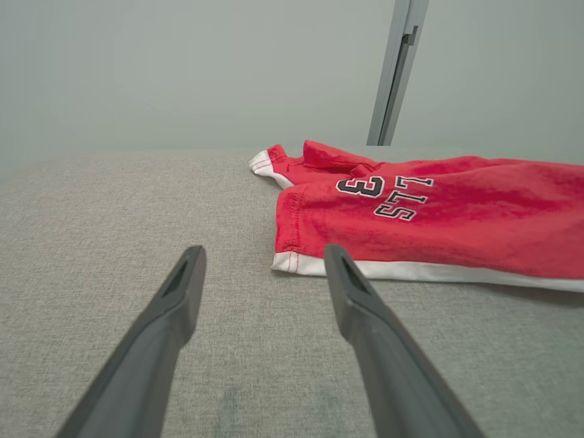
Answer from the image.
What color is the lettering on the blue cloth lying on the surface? The cloth is actually red, and its lettering is black with white outlines.
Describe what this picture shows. A red piece of fabric with white trim and dark lettering lies on a grey textured surface in front of a pale wall, with two dark gripper fingers in the foreground.
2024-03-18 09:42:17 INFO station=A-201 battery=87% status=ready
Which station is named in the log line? Station A-201
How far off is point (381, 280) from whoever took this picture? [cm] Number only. 21.2
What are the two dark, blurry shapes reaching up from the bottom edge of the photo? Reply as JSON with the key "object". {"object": "gripper fingers"}
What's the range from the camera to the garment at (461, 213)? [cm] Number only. 22.0
